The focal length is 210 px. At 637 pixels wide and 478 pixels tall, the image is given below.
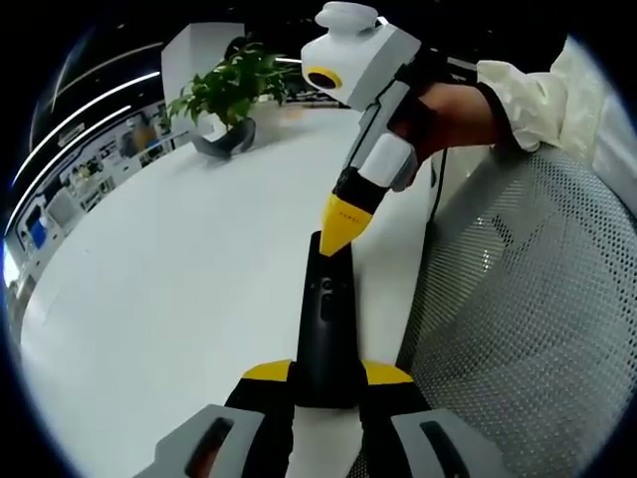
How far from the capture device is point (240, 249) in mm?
205

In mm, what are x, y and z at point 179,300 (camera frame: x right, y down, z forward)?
(-140, 42, 159)

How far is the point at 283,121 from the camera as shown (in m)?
0.54

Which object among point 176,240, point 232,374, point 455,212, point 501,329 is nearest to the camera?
point 501,329

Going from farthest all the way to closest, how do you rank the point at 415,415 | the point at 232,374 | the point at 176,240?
the point at 176,240 → the point at 232,374 → the point at 415,415

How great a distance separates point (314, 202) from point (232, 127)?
1.406ft

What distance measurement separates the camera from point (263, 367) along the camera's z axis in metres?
0.09

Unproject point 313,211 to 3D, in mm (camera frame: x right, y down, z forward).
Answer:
(-19, -52, 247)

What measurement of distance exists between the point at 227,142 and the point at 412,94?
21.00 inches

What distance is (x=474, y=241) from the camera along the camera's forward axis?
148mm

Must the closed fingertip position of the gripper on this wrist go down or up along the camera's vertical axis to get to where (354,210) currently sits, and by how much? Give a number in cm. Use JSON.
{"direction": "up", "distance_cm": 7.9}

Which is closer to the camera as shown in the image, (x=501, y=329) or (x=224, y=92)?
(x=501, y=329)

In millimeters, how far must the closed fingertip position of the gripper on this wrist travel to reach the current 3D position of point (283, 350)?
33

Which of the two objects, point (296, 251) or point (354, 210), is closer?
point (354, 210)

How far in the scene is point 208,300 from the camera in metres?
0.16

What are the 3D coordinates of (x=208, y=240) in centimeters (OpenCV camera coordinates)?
(-14.1, -1.8, 21.8)

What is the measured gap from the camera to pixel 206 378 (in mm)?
112

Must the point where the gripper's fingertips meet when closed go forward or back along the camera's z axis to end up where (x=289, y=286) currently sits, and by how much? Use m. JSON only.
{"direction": "forward", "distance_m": 0.047}

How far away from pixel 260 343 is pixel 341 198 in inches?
4.45

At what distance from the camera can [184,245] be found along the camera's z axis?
21.3cm

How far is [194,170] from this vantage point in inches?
16.23

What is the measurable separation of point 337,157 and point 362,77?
299mm

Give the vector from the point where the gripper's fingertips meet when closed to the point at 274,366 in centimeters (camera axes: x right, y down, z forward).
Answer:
(-2.4, 0.5, -3.3)

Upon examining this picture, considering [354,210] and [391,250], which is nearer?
[354,210]

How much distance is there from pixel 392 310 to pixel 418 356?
4.1 cm

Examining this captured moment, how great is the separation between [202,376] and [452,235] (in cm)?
24.4

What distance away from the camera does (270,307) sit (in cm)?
15.7
